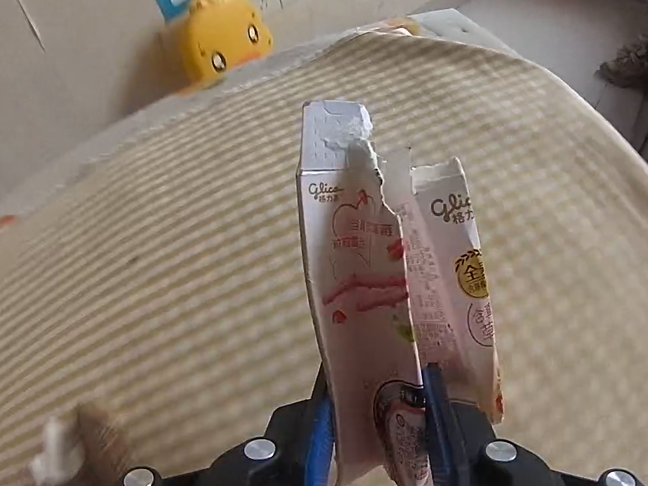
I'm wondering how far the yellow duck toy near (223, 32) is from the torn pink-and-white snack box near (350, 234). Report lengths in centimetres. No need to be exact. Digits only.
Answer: 64
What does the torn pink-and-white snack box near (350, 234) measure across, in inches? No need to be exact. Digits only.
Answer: 1
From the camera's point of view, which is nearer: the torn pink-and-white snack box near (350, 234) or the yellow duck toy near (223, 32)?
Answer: torn pink-and-white snack box
